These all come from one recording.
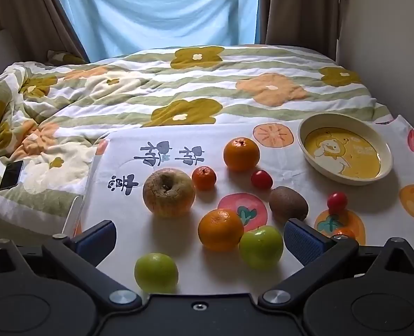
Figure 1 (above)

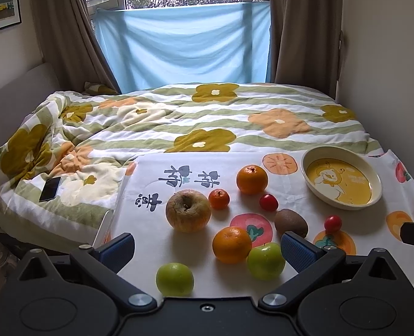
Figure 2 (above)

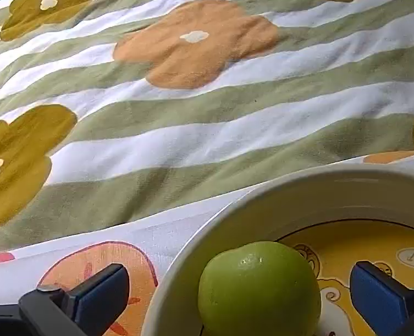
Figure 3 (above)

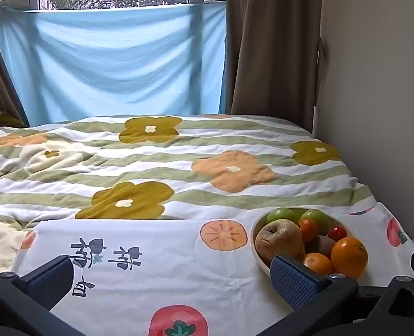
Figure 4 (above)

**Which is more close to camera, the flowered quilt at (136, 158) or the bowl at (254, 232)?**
The bowl

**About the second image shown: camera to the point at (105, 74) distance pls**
Approximately 61.1 inches

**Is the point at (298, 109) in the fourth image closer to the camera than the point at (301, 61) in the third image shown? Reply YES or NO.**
NO

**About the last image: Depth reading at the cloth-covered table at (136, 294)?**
Approximately 15.8 inches

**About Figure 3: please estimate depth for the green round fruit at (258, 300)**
Approximately 6.0 inches

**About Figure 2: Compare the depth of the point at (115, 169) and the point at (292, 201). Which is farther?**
The point at (115, 169)

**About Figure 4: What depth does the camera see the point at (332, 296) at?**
Approximately 3.3 inches

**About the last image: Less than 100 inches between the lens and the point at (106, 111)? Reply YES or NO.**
YES

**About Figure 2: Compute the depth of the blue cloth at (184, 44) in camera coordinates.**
Approximately 59.6 inches

